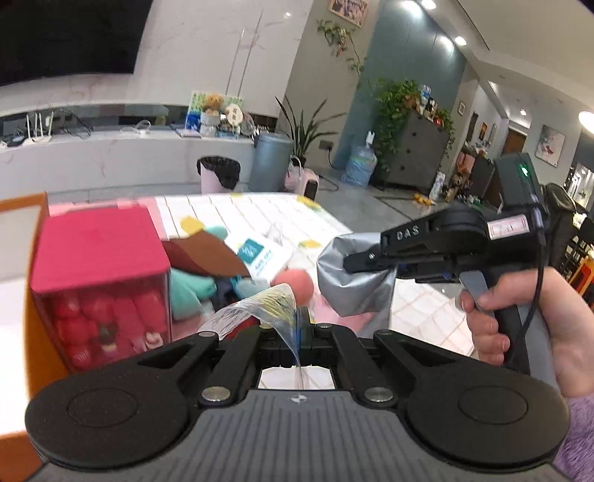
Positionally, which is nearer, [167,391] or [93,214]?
[167,391]

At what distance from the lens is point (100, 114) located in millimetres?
1252

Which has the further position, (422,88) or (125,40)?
(422,88)

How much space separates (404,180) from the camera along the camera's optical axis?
2.991 meters

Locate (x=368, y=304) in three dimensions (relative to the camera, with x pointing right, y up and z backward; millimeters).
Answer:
(68, -54, -256)

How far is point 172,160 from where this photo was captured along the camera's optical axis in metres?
1.502

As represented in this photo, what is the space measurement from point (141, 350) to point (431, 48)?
3798mm

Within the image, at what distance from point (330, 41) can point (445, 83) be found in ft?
7.018

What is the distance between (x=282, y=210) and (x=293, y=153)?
1.596m

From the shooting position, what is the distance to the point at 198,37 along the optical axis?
1318mm

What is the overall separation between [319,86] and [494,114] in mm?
4325

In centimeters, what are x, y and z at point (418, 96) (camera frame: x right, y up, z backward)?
(130.4, 162.8, -247.0)

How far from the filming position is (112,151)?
1238mm

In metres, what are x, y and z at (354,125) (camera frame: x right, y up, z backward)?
(0.561, 1.204, -2.511)

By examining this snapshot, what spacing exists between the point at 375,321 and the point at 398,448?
0.761 ft

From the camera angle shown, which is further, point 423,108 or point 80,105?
point 423,108

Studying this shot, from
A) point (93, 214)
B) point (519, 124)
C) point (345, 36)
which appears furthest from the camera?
point (519, 124)

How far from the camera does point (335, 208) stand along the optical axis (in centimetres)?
195.3

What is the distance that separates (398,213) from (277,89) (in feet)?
4.753

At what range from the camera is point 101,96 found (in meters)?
1.190

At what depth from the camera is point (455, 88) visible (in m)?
3.121

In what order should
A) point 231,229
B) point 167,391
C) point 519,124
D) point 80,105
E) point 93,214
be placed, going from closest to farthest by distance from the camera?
point 167,391 → point 93,214 → point 231,229 → point 80,105 → point 519,124

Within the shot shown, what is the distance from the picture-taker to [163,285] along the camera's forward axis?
19.9cm
